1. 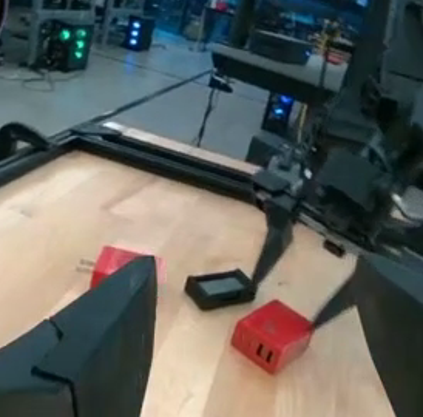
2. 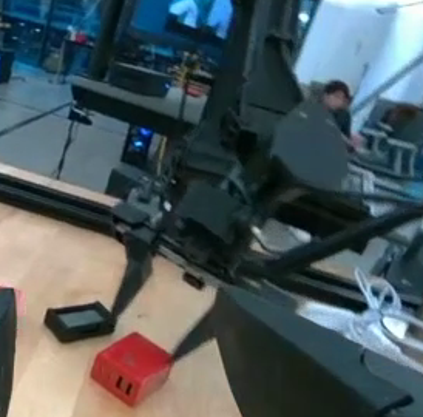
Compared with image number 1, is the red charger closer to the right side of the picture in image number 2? No
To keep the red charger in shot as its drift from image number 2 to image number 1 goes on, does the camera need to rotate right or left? Right
